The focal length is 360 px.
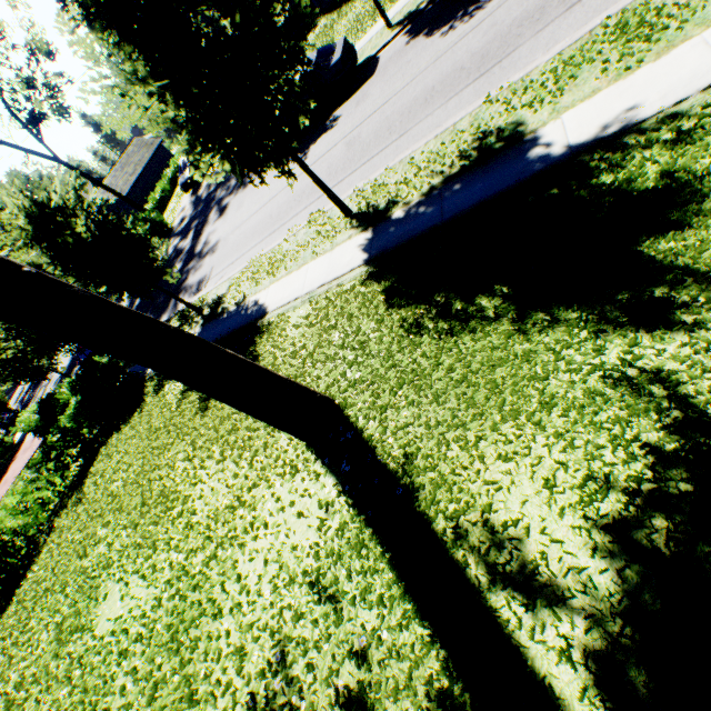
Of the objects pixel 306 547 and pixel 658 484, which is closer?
pixel 658 484

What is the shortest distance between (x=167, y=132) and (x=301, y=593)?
3787 inches

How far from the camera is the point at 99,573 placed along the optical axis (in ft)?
26.5

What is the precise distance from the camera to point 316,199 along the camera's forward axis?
11.8 m

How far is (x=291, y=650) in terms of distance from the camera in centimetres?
402

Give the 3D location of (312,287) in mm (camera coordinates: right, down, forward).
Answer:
(-1090, -1742, 9062)

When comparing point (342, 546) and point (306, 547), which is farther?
point (306, 547)

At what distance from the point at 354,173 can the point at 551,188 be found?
21.9ft

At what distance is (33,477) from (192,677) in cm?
1225

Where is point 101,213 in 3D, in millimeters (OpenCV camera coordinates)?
(-8039, -4486, 11258)

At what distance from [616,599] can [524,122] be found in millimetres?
7347

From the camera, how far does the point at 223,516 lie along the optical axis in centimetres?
627

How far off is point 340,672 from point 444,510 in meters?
1.90

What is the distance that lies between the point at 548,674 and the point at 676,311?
3.33 metres

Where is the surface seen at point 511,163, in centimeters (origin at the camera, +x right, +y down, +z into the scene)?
(277, -340, 631)

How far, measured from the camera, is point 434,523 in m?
3.79

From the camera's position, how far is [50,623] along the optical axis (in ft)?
27.2

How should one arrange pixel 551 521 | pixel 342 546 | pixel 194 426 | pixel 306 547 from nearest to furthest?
pixel 551 521 < pixel 342 546 < pixel 306 547 < pixel 194 426

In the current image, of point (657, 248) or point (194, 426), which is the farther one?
point (194, 426)

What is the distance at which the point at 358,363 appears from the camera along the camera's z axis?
6.18 metres

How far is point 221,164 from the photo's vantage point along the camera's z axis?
295 inches

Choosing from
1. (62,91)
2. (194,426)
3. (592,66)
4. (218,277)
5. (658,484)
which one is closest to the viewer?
(658,484)

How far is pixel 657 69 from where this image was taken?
17.0 ft
